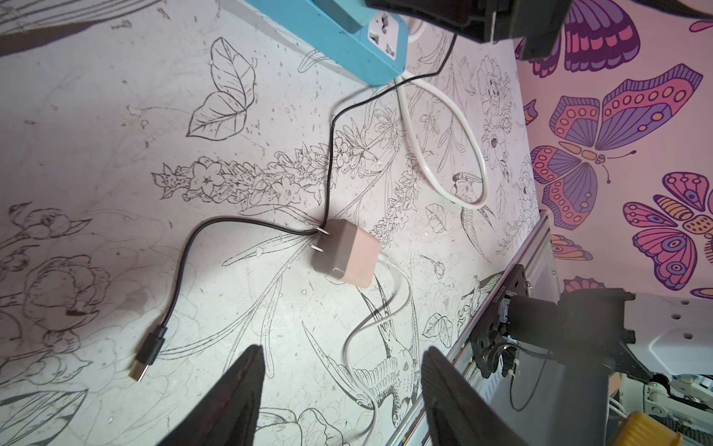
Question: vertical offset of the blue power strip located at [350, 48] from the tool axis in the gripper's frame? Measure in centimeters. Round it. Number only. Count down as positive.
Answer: -11

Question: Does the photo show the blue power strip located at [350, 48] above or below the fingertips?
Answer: above

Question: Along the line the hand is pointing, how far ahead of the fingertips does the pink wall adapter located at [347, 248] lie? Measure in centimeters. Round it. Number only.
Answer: 9

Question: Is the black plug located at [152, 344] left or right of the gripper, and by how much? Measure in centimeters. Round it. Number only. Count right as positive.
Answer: -10

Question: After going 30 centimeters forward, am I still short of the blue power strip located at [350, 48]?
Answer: no

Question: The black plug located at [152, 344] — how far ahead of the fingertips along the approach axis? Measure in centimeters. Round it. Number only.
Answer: 3

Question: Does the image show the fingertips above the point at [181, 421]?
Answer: yes

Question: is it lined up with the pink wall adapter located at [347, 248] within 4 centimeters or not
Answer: yes

